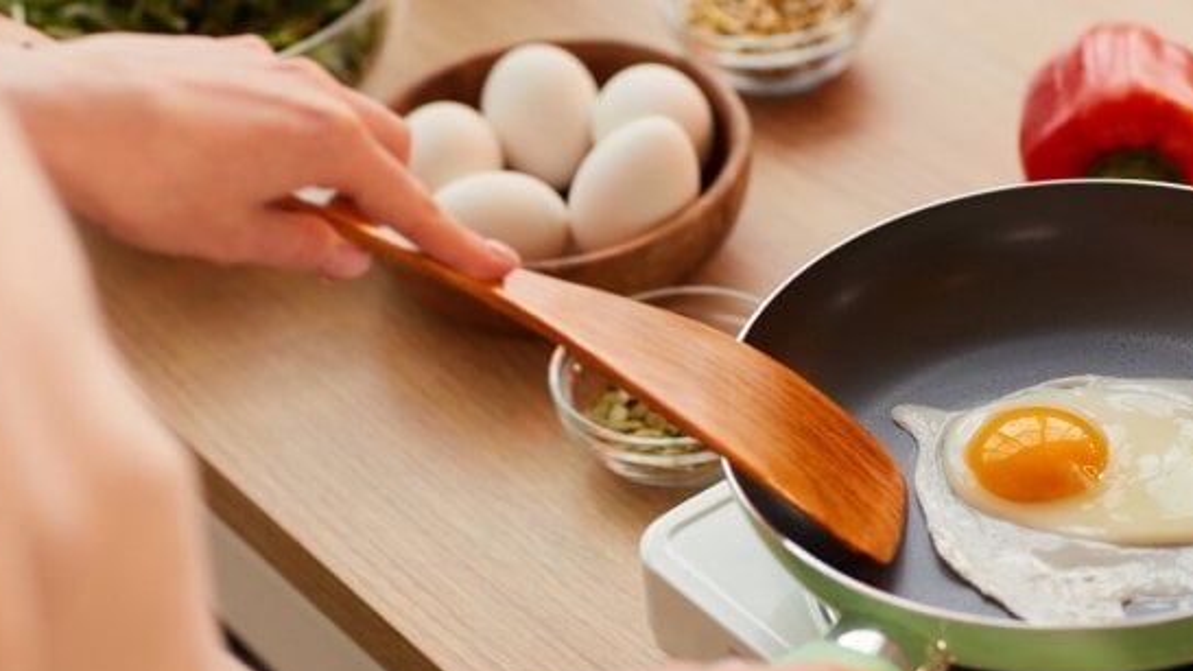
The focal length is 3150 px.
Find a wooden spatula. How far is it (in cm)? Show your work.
Position in the image: (695, 387)
Edges: (293, 204), (901, 505)
Size in the image = √((901 − 293)² + (505 − 204)²) = 678 px
Physical size ≈ 22.9 cm
Distance from the camera = focal length × physical size / size in the image = 3150 × 22.9 / 678 = 106.4 cm
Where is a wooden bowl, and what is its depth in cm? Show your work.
Position in the image: (641, 250)
Edges: (392, 272), (746, 180)
Size in the image = √((746 − 392)² + (272 − 180)²) = 366 px
Physical size ≈ 14.6 cm
Distance from the camera = focal length × physical size / size in the image = 3150 × 14.6 / 366 = 125.7 cm
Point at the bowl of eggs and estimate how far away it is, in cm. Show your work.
Position in the image: (582, 162)
Edges: (411, 149), (748, 175)
Size in the image = √((748 − 411)² + (175 − 149)²) = 338 px
Physical size ≈ 13.8 cm
Distance from the camera = focal length × physical size / size in the image = 3150 × 13.8 / 338 = 128.6 cm
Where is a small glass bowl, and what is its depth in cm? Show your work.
Position in the image: (632, 440)
Edges: (604, 464), (715, 287)
Size in the image = √((715 − 604)² + (464 − 287)²) = 209 px
Physical size ≈ 7.8 cm
Distance from the camera = focal length × physical size / size in the image = 3150 × 7.8 / 209 = 117.6 cm
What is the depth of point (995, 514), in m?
1.063
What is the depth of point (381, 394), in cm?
126.2
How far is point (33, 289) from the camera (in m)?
0.767
